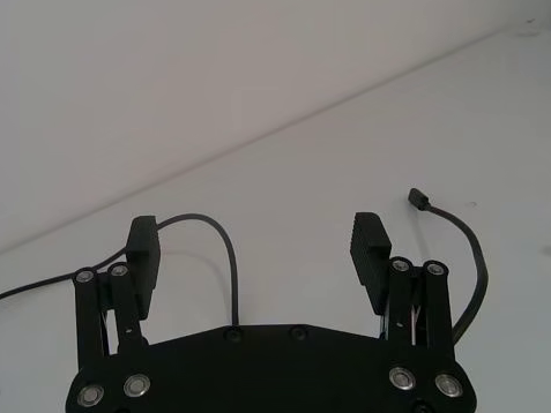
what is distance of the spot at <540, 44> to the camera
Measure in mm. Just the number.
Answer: 789
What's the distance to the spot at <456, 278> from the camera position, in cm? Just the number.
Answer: 36.8
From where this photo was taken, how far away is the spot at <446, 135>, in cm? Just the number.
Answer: 57.1
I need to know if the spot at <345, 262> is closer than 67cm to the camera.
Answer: Yes.
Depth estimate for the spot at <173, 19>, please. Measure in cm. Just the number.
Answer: 47.4
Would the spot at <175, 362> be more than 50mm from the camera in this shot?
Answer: Yes.
